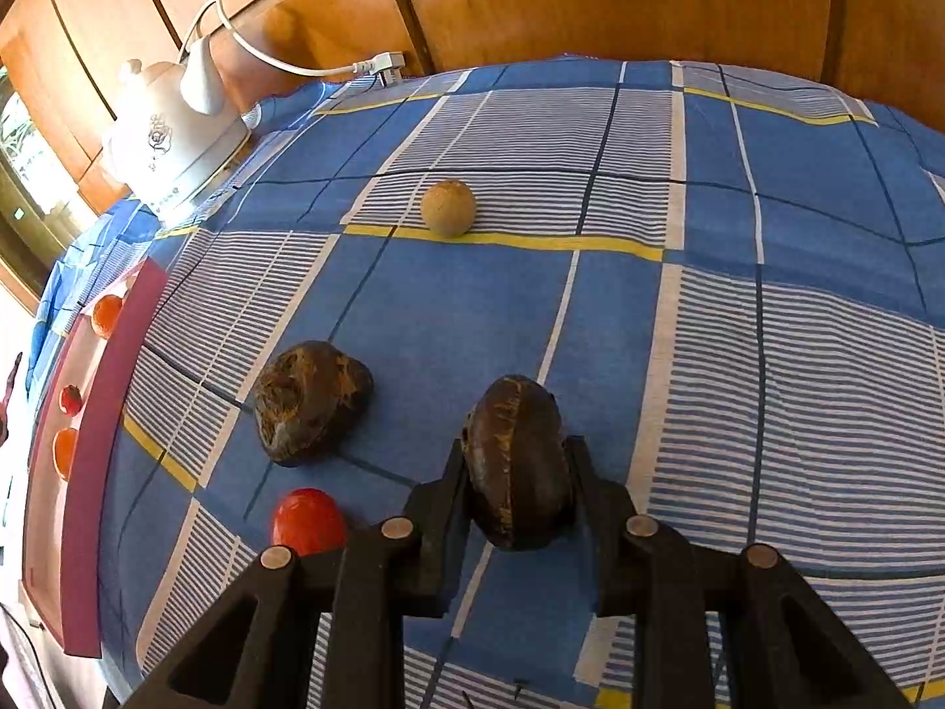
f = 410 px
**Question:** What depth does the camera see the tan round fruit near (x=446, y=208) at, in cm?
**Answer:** 17

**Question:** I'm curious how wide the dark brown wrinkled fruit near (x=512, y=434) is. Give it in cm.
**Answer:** 2

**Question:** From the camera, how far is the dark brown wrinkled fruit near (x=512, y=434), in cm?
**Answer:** 9

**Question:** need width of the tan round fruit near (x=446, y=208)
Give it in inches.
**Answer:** 1

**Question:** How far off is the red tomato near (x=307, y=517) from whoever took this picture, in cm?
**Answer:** 10

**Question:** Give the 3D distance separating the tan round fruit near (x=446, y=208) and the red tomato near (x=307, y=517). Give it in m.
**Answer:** 0.13

